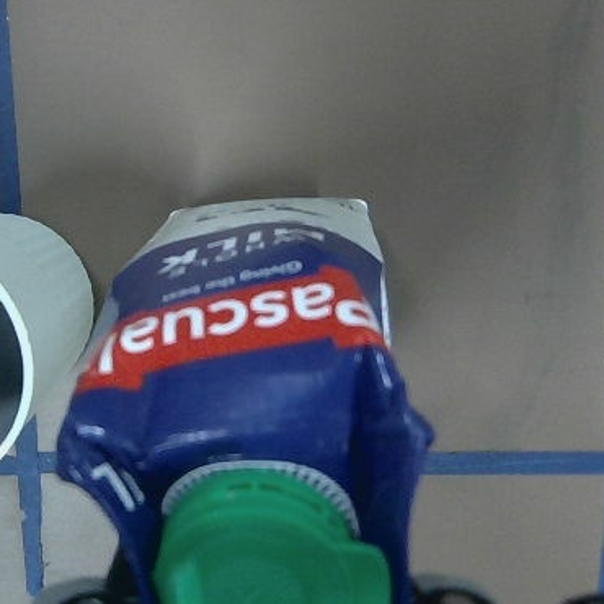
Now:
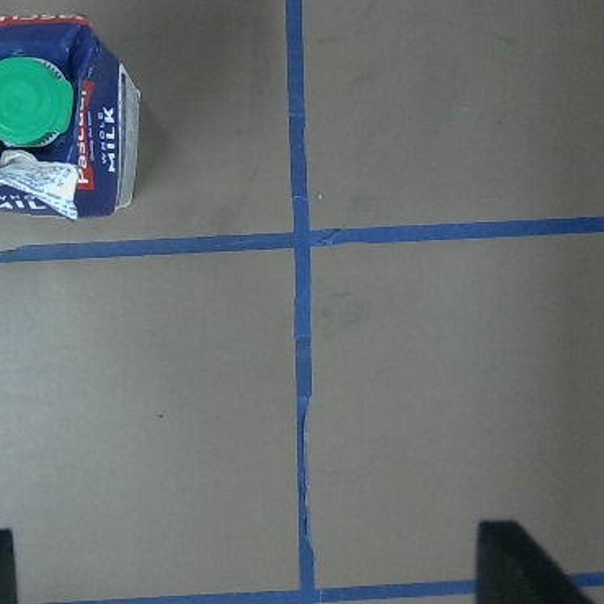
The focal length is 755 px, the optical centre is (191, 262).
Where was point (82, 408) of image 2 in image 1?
out of view
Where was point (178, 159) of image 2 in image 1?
[429, 336]
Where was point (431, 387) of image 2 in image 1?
out of view
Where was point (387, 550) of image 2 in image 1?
out of view
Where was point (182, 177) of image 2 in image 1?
[433, 363]
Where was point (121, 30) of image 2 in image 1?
[348, 143]
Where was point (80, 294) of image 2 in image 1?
hidden
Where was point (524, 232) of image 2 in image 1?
out of view
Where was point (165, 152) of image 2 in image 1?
[409, 326]
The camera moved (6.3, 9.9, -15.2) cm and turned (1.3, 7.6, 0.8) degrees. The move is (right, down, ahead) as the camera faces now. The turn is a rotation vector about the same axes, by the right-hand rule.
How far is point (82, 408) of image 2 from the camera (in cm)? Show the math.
In image 1: out of view, so can't triangulate
Depth by eye ~ 48.4 cm
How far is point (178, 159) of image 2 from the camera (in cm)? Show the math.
In image 1: (429, 336)
Lens distortion: small
With the camera's turn undone = (429, 336) rotated by (-1.3, -7.6, -0.8) degrees = (324, 348)
Parallax in y = 348 - 159 = 189 px
Pixels from centre = 348 - 262 = 86 px
Depth = (focal length * move down - pixels from centre * move ahead) / parallax = (755 * 9.9 - 86 * (-15.2)) / 189 = (7474.5 - (-1307.2)) / 189 = 8781.7 / 189 = 46.5 cm
